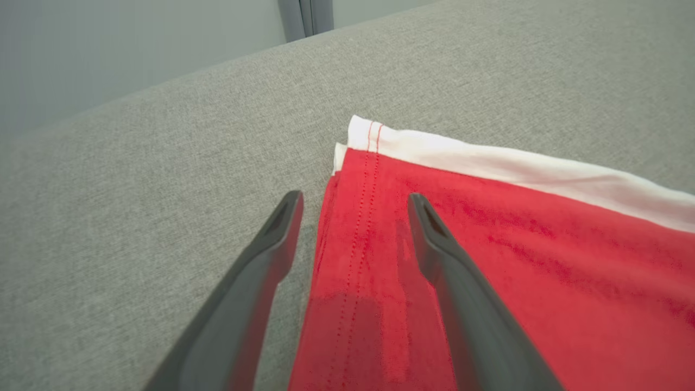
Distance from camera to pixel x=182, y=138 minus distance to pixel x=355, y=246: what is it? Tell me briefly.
Around 1.6 in deeper.
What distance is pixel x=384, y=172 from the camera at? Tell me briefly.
About 5.8 in.
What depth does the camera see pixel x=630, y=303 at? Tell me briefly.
4.6 in.
